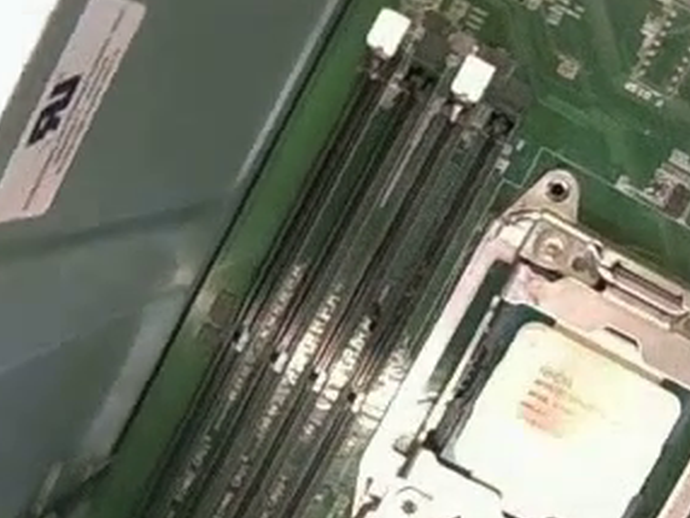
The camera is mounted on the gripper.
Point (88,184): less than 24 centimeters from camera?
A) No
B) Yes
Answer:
B)
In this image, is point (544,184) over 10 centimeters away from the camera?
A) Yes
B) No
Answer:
A)
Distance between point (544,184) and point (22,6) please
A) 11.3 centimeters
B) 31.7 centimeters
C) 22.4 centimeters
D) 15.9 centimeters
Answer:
D)
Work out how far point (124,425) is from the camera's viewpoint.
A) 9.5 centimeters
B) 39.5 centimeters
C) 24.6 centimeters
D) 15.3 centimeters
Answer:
C)
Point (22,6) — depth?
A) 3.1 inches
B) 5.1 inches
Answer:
A)
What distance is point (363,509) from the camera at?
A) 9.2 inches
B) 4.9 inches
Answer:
A)
